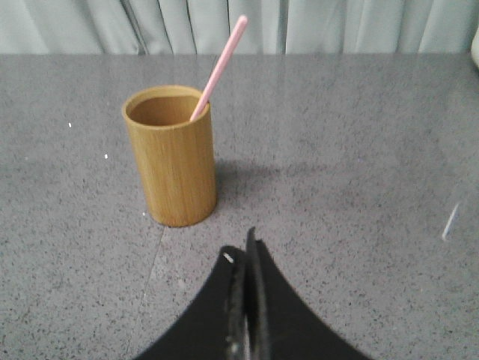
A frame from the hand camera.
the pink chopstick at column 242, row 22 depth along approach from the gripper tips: 22.1cm.
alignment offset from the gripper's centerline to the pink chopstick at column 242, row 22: 0.1cm left, then 7.8cm up.
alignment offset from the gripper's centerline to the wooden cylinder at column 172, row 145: 6.2cm left, then 2.3cm down.
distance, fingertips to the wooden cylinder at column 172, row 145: 22.8cm.
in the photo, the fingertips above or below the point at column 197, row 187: Below.
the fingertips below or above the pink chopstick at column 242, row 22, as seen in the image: Below.
